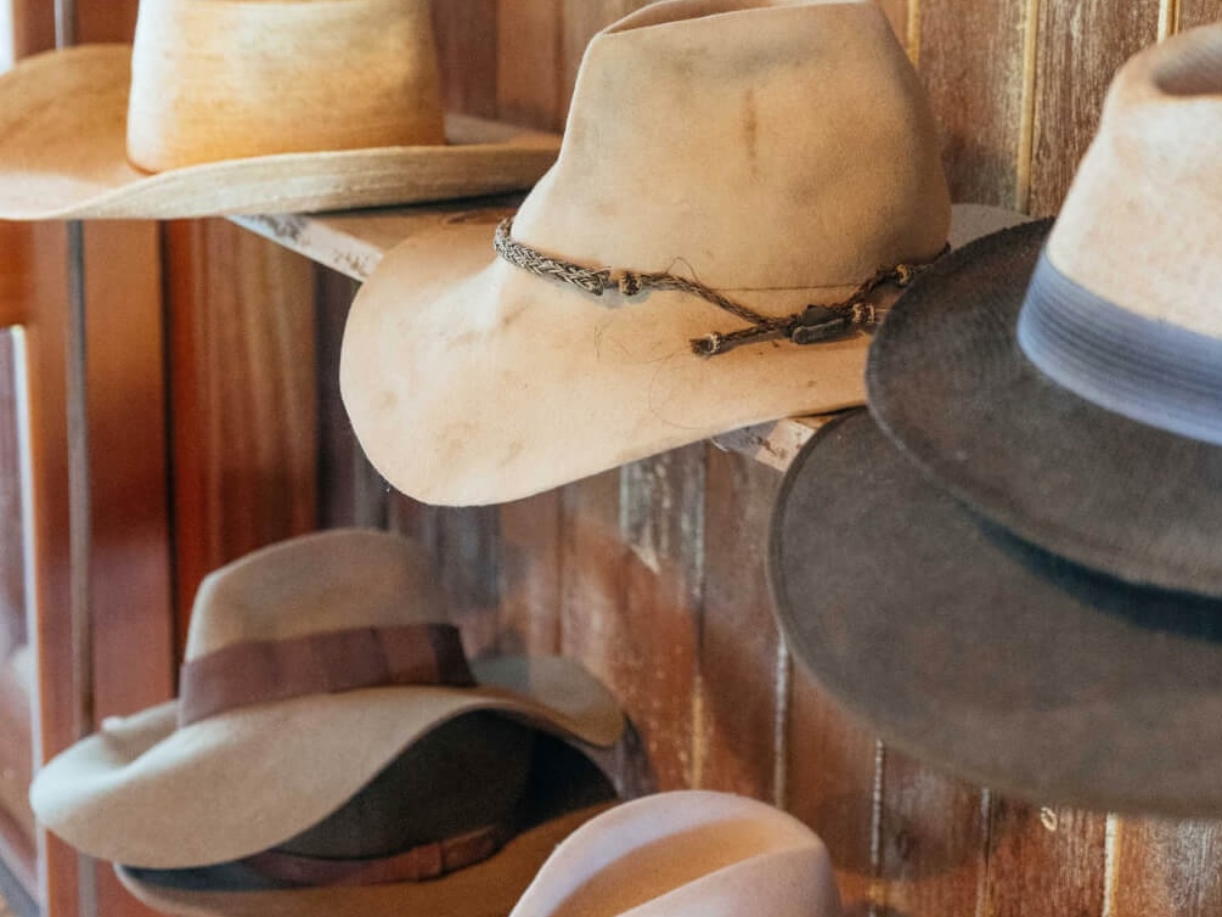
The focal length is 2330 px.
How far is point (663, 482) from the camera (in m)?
1.464
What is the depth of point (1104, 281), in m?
0.827
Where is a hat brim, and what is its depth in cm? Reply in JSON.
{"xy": [556, 369], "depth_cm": 101.3}
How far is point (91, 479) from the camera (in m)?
1.702
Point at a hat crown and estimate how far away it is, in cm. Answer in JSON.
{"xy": [745, 147], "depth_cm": 98.8}
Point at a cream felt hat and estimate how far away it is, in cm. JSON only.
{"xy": [686, 243], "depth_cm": 99.8}
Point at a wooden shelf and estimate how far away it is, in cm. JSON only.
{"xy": [401, 224], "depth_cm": 128.7}
